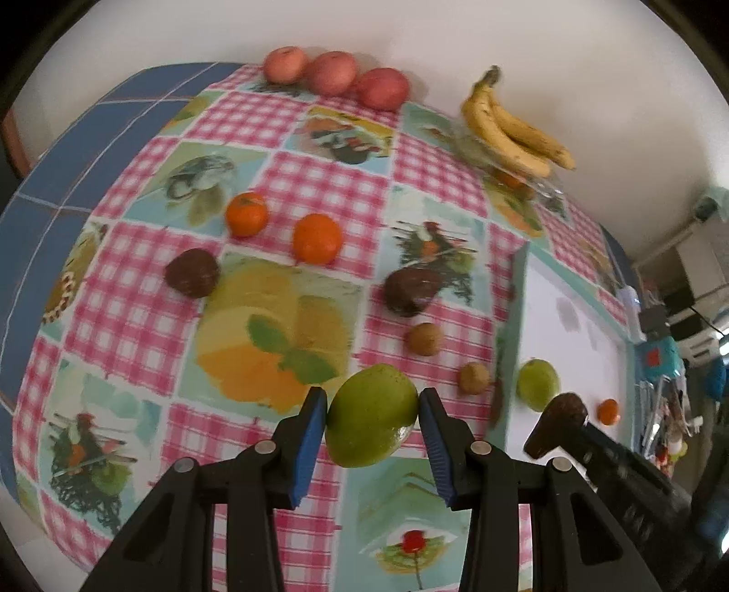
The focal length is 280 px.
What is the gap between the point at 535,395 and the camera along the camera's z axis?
0.673 ft

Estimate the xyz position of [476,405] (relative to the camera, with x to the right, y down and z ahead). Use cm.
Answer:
(9.0, 7.1, 21.5)

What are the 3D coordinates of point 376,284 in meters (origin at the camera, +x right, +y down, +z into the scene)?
(0.006, -0.029, 0.223)

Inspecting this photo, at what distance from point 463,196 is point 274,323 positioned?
253 millimetres

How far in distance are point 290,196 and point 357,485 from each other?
24.0 centimetres

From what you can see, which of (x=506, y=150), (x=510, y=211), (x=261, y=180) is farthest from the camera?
(x=510, y=211)

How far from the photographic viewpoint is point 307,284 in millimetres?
204

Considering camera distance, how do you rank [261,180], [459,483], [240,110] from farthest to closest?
[240,110], [261,180], [459,483]

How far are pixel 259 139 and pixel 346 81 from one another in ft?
0.552

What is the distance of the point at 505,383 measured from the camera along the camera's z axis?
0.684 ft

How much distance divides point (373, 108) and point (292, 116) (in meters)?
0.128

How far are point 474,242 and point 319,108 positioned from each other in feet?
0.858

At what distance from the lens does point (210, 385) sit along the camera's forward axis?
0.160 meters

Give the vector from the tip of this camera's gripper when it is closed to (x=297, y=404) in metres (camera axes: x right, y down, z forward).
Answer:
(-0.047, 0.020, 0.044)

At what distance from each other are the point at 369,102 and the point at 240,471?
0.427m

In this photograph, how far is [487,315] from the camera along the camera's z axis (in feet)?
0.818

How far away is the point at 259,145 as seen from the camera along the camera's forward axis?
234 millimetres

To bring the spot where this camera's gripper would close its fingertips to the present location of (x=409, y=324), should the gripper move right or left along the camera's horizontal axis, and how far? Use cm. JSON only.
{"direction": "right", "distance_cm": 3.3}

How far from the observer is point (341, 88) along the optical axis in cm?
29.2

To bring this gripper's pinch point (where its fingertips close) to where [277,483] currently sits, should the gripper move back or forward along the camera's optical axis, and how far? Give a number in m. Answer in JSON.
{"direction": "back", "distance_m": 0.067}

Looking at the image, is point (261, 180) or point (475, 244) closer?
point (261, 180)

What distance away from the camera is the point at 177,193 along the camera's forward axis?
0.192 meters

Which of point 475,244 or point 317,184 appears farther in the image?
point 475,244

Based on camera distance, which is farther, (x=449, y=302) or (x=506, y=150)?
(x=506, y=150)

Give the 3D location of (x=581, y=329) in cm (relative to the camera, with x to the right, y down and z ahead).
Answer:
(28.6, 1.2, 29.7)

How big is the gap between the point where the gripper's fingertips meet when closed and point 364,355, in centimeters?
7.1

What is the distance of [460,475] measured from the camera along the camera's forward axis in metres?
0.066
